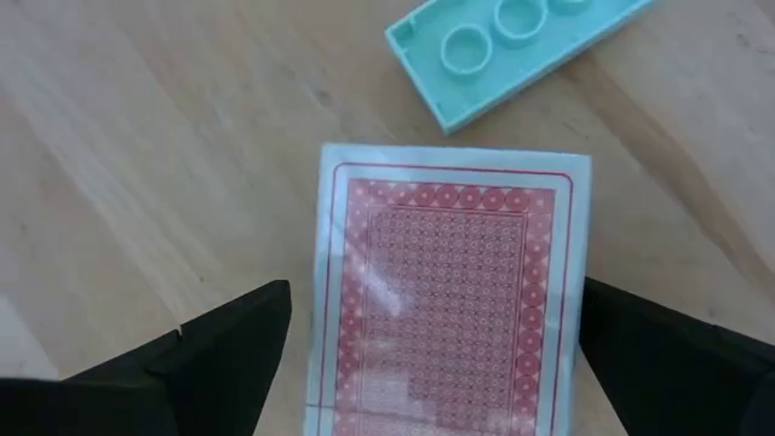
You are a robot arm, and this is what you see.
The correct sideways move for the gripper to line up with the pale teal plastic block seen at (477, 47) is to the right.
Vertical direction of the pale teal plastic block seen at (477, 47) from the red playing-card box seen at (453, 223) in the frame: up
